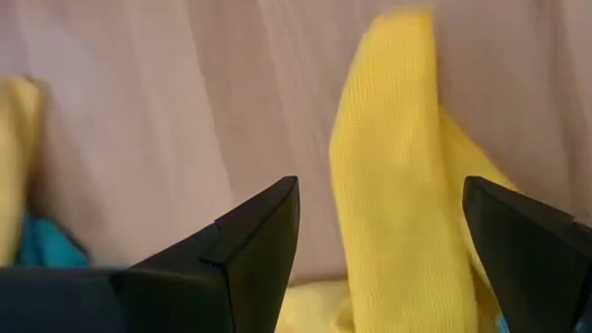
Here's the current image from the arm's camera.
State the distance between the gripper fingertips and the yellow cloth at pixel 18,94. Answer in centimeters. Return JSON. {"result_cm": 29.6}
